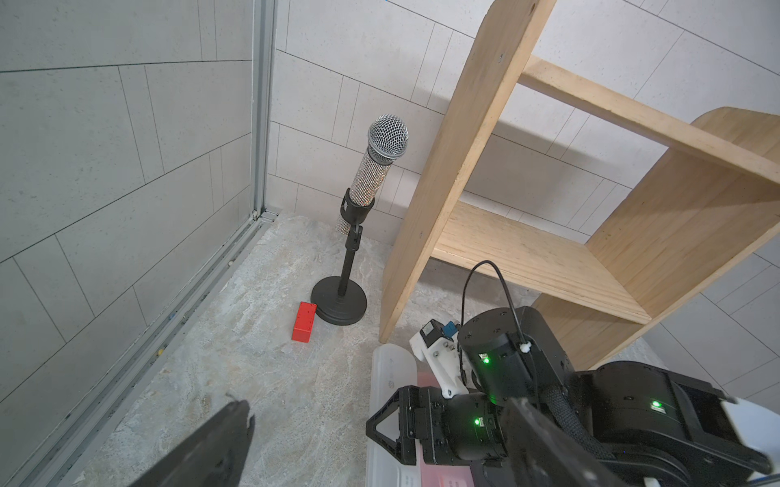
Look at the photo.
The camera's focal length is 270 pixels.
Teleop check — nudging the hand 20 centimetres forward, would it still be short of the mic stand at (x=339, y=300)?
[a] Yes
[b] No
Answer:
[a] Yes
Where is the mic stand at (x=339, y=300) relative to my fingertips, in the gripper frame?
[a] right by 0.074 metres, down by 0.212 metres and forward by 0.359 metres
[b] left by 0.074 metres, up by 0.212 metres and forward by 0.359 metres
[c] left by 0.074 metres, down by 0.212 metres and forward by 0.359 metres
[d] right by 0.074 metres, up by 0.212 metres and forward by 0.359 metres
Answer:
[c] left by 0.074 metres, down by 0.212 metres and forward by 0.359 metres
